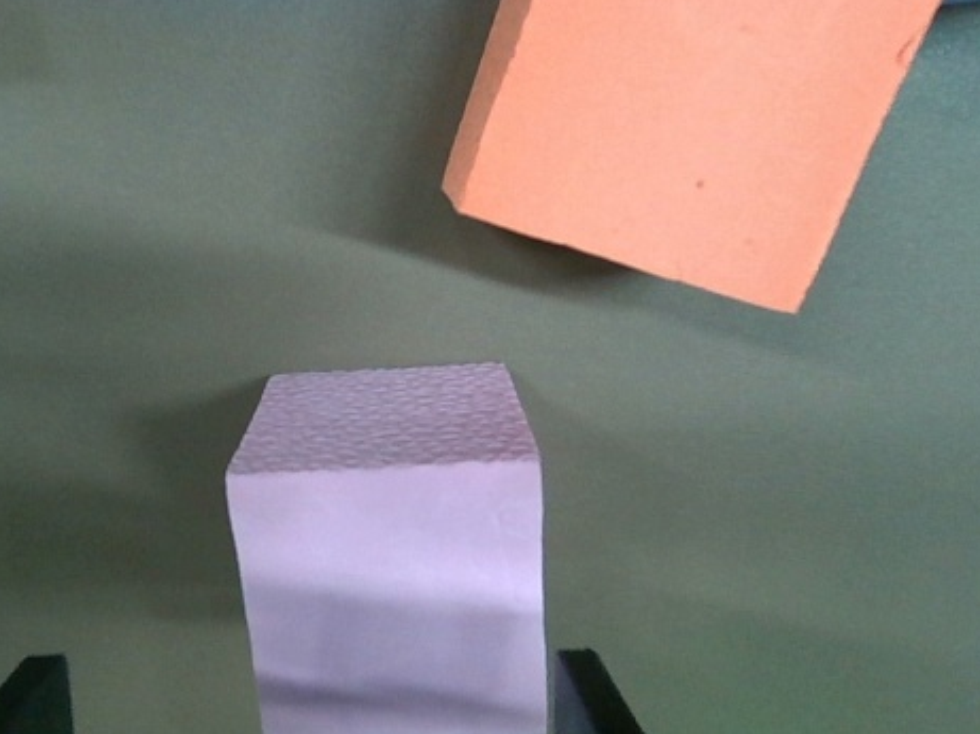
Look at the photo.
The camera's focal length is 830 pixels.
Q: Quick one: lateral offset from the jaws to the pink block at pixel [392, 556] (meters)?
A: right: 0.015 meters
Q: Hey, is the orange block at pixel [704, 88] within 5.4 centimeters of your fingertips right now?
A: no
